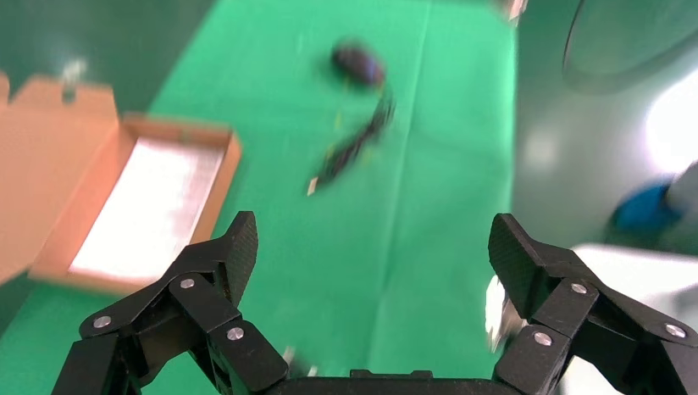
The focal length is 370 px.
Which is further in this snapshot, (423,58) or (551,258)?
(423,58)

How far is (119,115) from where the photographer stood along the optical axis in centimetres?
54.4

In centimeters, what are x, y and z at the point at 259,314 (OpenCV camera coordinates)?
(-10.7, 14.0, 44.1)

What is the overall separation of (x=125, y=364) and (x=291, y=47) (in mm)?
628

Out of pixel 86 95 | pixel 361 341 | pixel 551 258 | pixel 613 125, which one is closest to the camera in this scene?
pixel 551 258

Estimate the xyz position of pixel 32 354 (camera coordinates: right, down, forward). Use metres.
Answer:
(-0.370, 0.184, 0.430)

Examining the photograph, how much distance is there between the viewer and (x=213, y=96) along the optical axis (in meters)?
0.596

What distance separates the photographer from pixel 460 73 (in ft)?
1.973

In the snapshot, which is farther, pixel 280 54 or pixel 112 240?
pixel 280 54

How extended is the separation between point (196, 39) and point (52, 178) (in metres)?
0.328

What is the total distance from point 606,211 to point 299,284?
52.8cm

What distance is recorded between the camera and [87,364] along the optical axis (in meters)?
0.079

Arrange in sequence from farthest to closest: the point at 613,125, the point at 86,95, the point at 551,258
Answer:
the point at 613,125
the point at 86,95
the point at 551,258

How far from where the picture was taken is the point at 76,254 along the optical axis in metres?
0.481

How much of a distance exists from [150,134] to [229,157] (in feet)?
0.452

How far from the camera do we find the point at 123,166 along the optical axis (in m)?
0.538

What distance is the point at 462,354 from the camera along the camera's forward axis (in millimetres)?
413

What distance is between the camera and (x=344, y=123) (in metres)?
0.562

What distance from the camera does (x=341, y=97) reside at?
0.586 meters

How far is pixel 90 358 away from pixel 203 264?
4.1 cm

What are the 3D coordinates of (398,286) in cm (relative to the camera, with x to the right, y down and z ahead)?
(6.1, 10.9, 45.0)

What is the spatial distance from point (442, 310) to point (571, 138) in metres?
0.470

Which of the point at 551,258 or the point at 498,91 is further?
the point at 498,91
